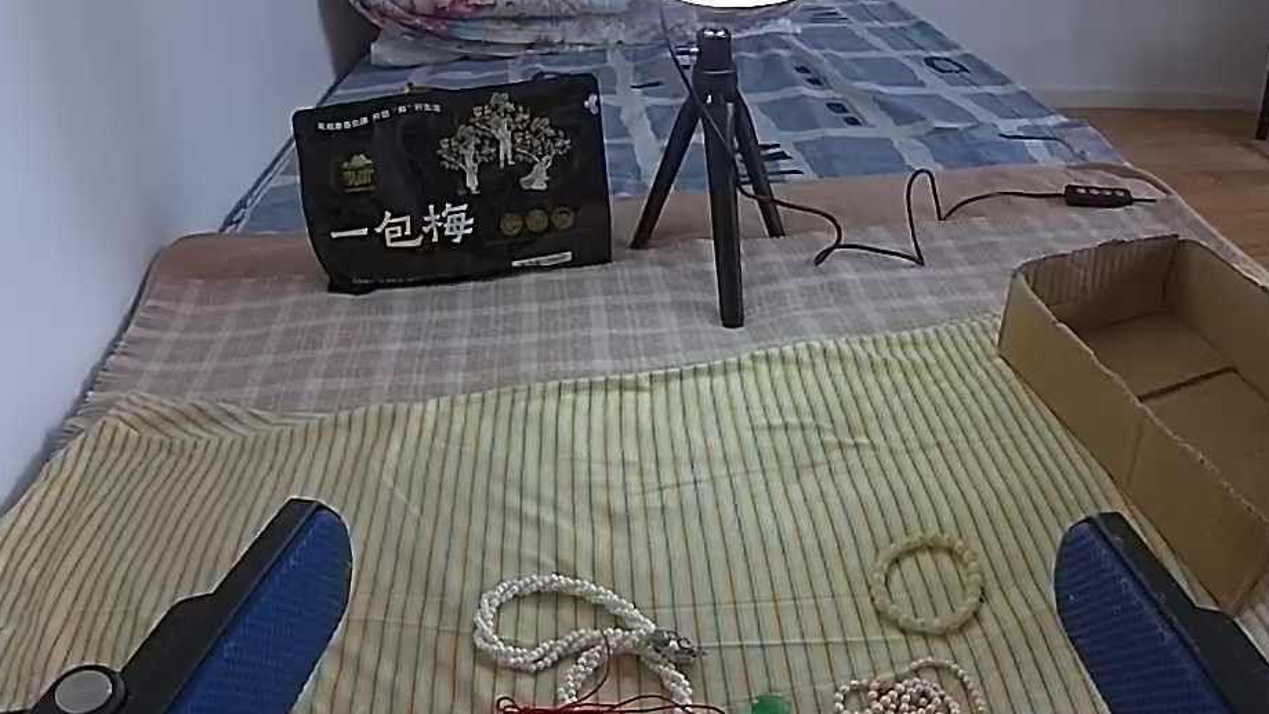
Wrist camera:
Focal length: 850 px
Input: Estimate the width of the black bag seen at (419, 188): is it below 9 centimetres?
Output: No.
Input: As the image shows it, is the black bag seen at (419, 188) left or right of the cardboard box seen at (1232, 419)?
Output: Left.
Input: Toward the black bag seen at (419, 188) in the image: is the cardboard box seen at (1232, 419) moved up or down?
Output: Up.
